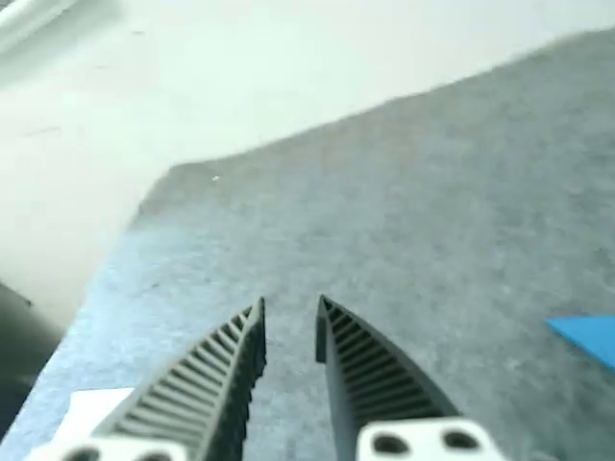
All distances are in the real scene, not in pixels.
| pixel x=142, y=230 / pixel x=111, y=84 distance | 0.24 metres |
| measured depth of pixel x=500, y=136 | 0.36 metres |
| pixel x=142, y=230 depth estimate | 0.51 metres |
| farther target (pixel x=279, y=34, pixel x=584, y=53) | pixel x=279, y=34 |
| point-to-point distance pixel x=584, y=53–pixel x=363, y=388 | 0.42 metres |
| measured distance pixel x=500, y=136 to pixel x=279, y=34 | 0.31 metres |
